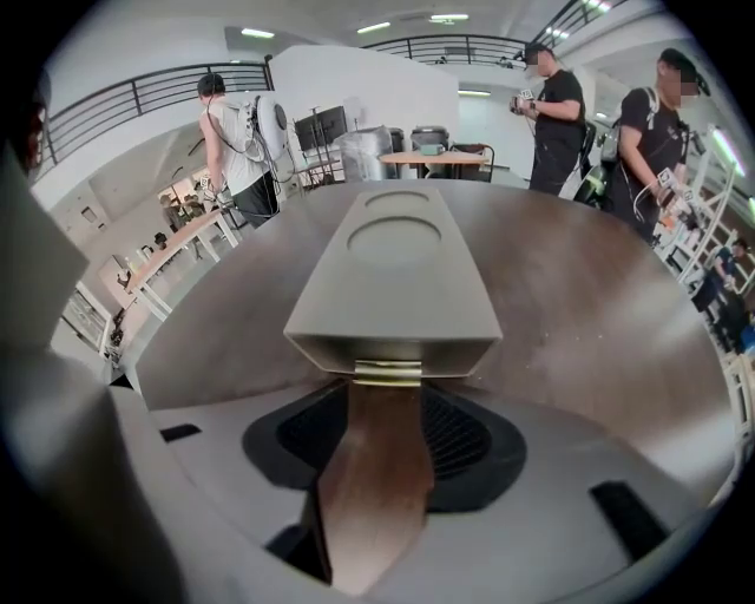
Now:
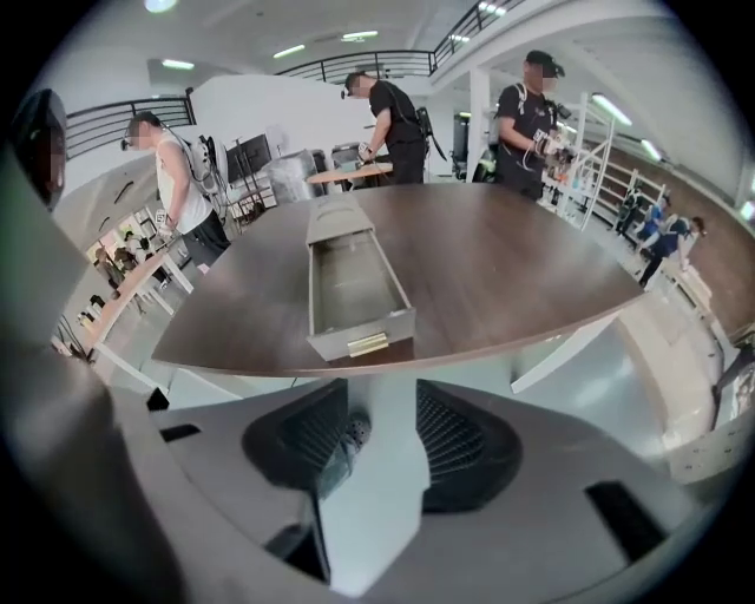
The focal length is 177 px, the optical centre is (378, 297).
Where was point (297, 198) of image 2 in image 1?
[367, 177]
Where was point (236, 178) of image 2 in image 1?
[309, 147]
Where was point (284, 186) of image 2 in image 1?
[355, 162]
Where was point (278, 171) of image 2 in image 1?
[351, 145]
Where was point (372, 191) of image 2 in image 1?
[460, 185]
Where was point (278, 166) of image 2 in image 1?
[352, 140]
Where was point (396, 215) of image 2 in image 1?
[506, 243]
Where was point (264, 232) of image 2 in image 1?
[297, 221]
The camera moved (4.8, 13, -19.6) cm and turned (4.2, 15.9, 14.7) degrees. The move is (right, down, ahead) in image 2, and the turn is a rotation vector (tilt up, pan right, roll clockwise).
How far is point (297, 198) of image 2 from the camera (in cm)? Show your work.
In image 1: (367, 177)
Lens distortion: too large to triangulate
Estimated depth ≈ 232.2 cm
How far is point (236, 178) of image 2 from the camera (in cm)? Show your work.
In image 1: (309, 147)
Lens distortion: too large to triangulate
Estimated depth ≈ 278.5 cm
